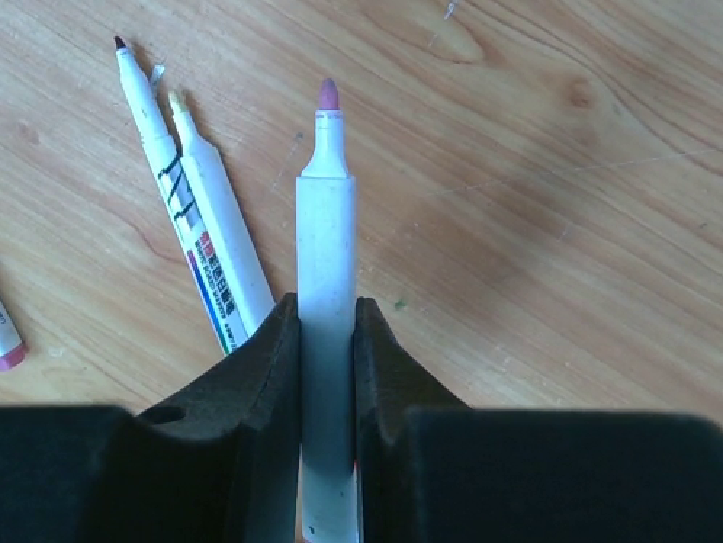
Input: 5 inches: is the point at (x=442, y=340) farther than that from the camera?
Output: yes
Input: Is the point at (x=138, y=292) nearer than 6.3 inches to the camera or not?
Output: no
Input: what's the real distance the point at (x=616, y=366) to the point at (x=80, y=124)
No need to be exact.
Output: 8 inches
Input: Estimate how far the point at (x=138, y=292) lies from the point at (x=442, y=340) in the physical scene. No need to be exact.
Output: 4 inches
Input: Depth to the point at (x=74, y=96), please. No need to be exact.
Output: 7 inches
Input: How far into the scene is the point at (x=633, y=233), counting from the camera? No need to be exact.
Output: 7 inches
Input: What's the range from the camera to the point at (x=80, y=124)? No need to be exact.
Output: 7 inches
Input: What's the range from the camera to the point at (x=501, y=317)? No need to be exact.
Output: 8 inches
